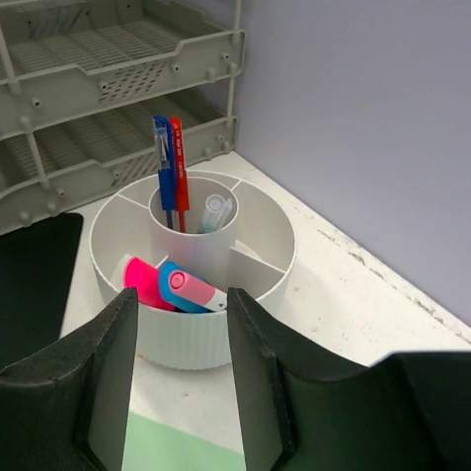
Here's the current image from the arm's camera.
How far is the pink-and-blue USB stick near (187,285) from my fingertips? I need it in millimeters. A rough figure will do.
64
